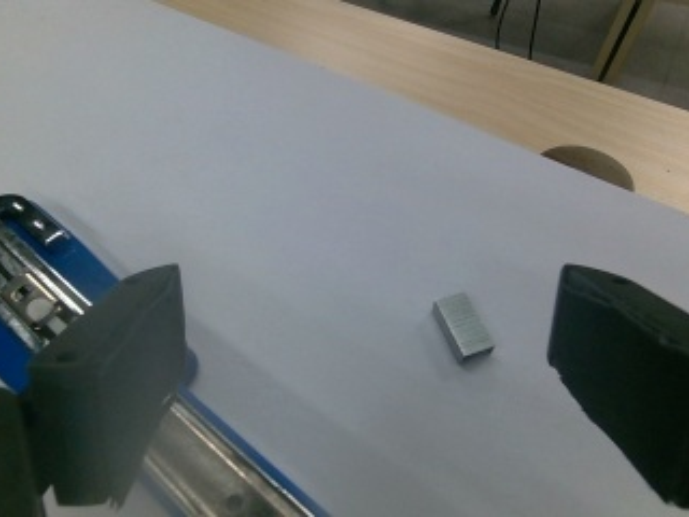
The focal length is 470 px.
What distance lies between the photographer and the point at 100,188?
0.741 feet

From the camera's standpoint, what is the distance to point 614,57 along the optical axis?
1.171 meters

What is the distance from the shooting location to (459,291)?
187 millimetres

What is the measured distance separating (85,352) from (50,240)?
0.155 metres

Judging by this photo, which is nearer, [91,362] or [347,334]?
[91,362]

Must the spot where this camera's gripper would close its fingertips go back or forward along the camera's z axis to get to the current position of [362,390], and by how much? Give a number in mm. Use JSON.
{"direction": "forward", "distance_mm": 54}

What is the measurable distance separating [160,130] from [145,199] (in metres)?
0.049

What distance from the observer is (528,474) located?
0.150 metres

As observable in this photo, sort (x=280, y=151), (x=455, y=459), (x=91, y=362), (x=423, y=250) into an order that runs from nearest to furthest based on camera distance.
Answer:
(x=91, y=362)
(x=455, y=459)
(x=423, y=250)
(x=280, y=151)

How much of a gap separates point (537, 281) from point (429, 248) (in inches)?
1.73

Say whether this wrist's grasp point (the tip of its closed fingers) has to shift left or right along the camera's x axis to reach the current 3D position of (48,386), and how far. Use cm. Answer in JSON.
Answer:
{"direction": "left", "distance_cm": 4.2}

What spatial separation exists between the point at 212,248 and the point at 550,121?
203 millimetres

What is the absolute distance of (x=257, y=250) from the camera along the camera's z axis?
0.202 meters

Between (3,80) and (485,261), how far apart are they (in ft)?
0.998

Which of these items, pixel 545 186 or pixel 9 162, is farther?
pixel 9 162

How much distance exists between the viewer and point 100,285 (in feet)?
0.599

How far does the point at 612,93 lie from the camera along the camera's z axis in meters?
0.284

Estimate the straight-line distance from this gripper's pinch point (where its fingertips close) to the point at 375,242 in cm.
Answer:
9.1

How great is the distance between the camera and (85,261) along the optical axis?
0.189 meters

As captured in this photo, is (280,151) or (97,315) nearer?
(97,315)

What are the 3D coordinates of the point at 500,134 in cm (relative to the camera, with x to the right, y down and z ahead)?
(8.8, -7.0, 26.9)

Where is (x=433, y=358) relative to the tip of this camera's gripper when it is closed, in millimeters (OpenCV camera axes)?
(29, 30, 60)

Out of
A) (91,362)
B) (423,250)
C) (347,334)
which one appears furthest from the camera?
(423,250)

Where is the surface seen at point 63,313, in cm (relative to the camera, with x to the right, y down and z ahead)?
(-9.4, 1.8, 15.1)

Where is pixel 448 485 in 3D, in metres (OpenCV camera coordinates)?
(0.033, 0.072, 0.149)

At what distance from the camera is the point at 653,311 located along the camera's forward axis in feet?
0.259

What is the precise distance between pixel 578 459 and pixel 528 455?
0.60 inches
